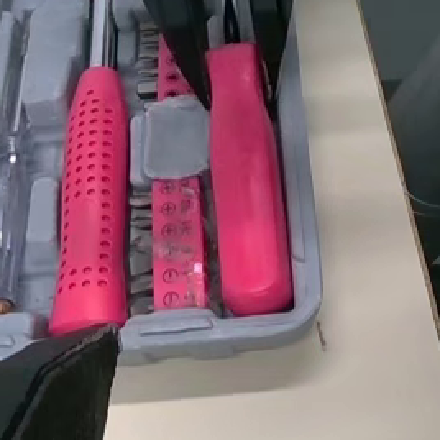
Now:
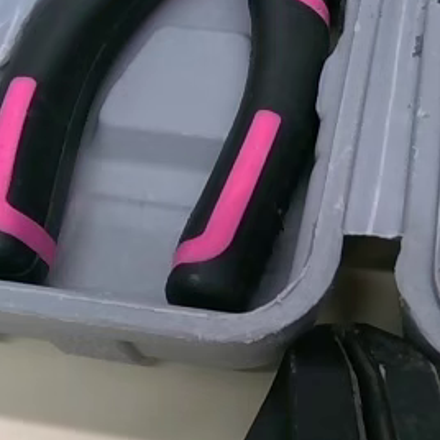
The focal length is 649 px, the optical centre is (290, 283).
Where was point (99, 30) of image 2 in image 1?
out of view
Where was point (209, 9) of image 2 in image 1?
out of view
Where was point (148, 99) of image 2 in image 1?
out of view
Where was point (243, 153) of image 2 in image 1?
out of view
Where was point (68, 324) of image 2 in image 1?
out of view
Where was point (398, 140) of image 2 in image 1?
out of view
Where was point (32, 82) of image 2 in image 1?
out of view
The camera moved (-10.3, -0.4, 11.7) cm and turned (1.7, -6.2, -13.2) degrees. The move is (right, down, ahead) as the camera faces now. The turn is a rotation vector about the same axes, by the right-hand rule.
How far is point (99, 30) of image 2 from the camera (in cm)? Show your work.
Match in image 1: out of view, so can't triangulate
Depth ≈ 11.1 cm
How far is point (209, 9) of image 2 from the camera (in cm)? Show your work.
Match in image 1: out of view, so can't triangulate
Depth ≈ 12.5 cm
